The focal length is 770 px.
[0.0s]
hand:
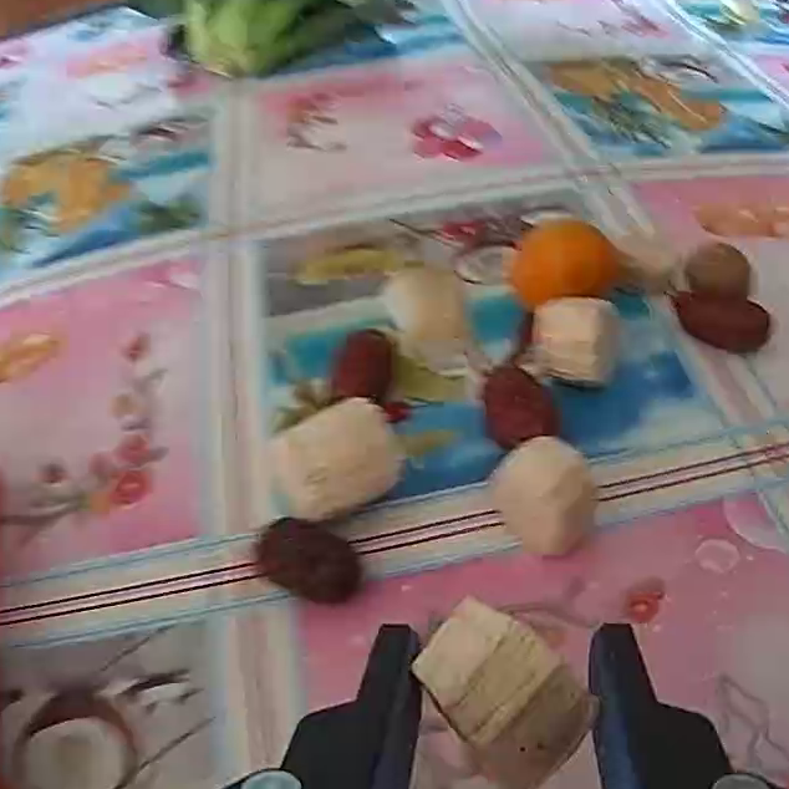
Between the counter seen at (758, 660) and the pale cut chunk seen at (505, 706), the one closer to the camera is the pale cut chunk.
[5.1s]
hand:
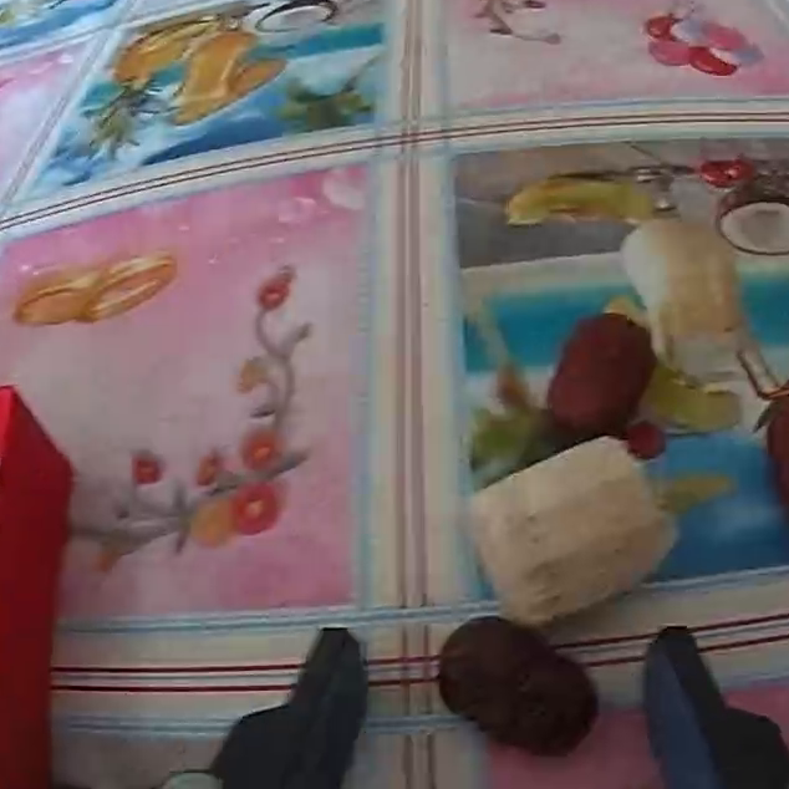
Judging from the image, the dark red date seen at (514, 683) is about 27 millimeters long.
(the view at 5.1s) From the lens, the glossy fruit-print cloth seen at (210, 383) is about 167 millimeters away.
